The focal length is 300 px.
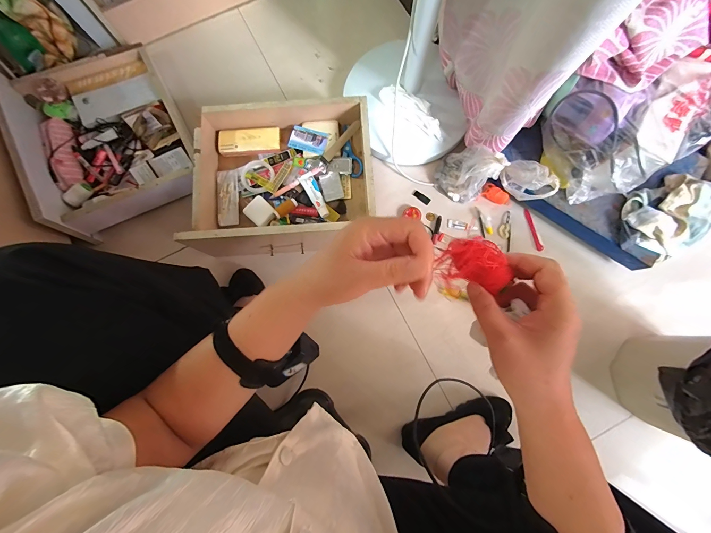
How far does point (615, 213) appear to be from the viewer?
649 mm

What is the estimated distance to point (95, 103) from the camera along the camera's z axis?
0.73 meters

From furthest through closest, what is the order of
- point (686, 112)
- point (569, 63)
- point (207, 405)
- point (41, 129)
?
point (41, 129) > point (686, 112) > point (569, 63) > point (207, 405)

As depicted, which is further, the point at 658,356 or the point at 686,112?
the point at 658,356

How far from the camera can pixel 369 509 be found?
33.1 centimetres

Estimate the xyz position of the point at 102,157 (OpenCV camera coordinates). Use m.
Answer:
(-0.588, -0.253, 0.695)

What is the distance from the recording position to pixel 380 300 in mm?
686

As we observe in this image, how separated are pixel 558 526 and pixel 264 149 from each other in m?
0.77

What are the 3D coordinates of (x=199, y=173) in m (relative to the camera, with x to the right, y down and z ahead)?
(-0.329, -0.197, 0.630)

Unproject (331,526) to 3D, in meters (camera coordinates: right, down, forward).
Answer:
(-0.022, 0.244, 0.280)

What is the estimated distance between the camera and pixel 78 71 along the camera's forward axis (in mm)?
712

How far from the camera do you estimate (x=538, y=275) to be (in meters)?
0.25

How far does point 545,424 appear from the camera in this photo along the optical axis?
0.22 meters

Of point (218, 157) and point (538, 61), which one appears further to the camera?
point (218, 157)

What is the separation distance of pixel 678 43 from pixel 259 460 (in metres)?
0.91

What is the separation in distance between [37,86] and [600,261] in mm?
1381

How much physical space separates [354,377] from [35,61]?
3.617 ft

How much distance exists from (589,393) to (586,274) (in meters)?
0.28

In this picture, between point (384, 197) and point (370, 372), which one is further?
point (384, 197)

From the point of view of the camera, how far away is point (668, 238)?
0.62 m

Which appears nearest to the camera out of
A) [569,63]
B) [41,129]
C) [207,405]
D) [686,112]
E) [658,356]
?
[207,405]

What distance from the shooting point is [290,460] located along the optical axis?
1.058 feet

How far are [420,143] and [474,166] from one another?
140mm
